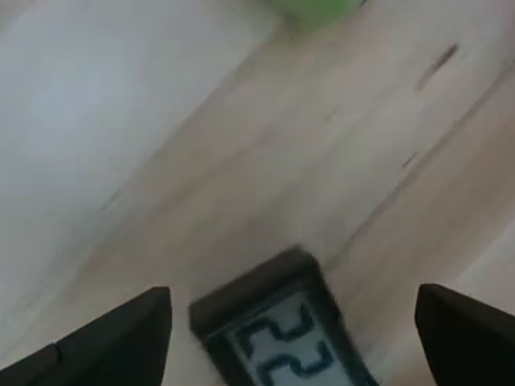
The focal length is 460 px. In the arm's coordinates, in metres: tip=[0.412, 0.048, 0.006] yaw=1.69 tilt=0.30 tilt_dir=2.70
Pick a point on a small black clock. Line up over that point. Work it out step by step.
Small black clock: pixel (298, 376)
Going straight down, the gripper lands at: (295, 299)
Error right in the image ≈ 0.002 m
Error up in the image ≈ -0.020 m
Image right, in the arm's axes = (cos(yaw), sin(yaw)) = (cos(1.69), sin(1.69)) = (-0.119, 0.993)
Image up, in the arm's axes = (-sin(yaw), cos(yaw)) = (-0.993, -0.119)
Move = error right × image right + error up × image up = 0.002 × (-0.119, 0.993) + (-0.020) × (-0.993, -0.119) = (0.020, 0.004) m
New position = tip + move = (0.412, 0.048) + (0.020, 0.004) = (0.432, 0.052) m
Length of the move = √(0.020² + 0.004²) = 0.02040 m
Already lined up (within 0.02 m)? 0.02040 ≥ 0.02, so no
